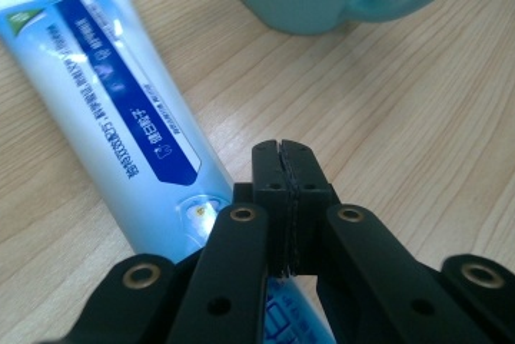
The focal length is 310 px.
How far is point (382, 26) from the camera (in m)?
0.176
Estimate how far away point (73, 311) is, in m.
0.105
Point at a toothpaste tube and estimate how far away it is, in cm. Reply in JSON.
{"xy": [110, 122], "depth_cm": 10.2}
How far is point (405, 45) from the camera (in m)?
0.174
